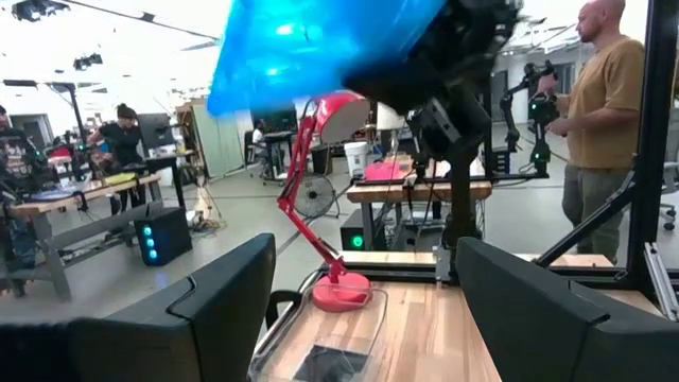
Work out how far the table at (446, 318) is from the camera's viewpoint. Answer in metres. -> Around 0.72 m.
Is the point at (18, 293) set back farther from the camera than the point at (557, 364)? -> Yes.
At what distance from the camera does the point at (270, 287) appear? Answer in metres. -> Around 0.10 m.
